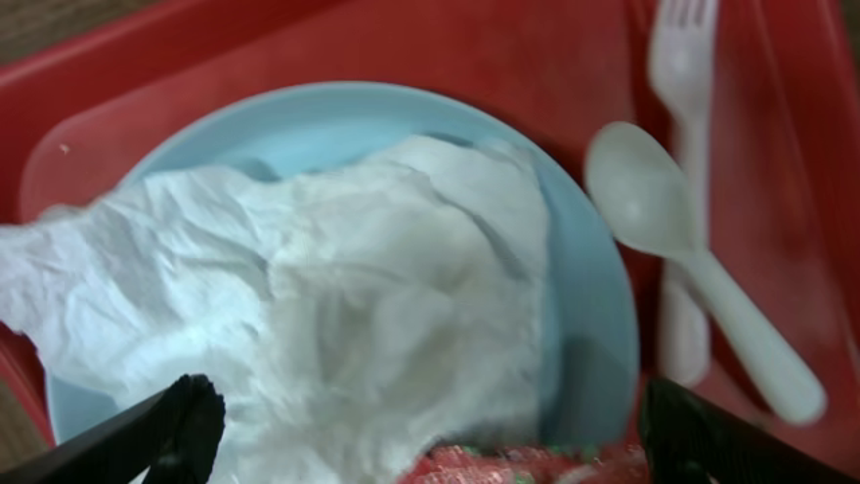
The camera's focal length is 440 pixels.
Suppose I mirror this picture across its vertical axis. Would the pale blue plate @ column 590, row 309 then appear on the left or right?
left

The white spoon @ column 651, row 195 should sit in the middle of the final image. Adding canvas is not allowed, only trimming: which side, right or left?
left

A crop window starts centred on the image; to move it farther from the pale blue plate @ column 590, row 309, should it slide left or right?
left

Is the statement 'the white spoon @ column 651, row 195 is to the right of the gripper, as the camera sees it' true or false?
true

